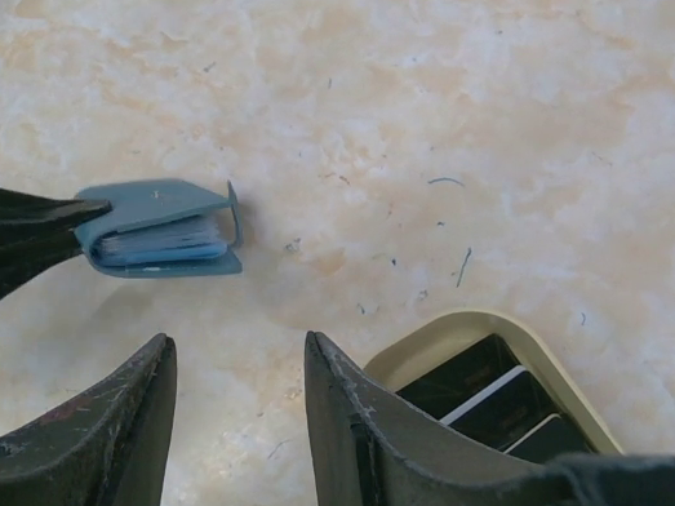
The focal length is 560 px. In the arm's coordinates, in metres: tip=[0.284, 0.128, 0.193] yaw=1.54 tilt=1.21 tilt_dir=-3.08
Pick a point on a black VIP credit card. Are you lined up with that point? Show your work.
Black VIP credit card: pixel (457, 380)
Where the gripper would land if it went straight down: (320, 407)
Gap right in the picture ≈ 0.074 m
Gap up in the picture ≈ 0.010 m
Picture right, in the arm's axes = (cos(yaw), sin(yaw)) = (cos(1.54), sin(1.54)) = (0.031, 1.000)
Picture up, in the arm's axes = (-sin(yaw), cos(yaw)) = (-1.000, 0.031)
Move = gap right * picture right + gap up * picture up = 0.074 * (0.031, 1.000) + 0.010 * (-1.000, 0.031) = (-0.008, 0.074) m
Target = tip + move = (0.284, 0.128) + (-0.008, 0.074) = (0.276, 0.202) m
Length of the move = sqrt((-0.008)^2 + 0.074^2) = 0.074 m
Lined up (within 0.02 m)? 0.074 >= 0.02, so no
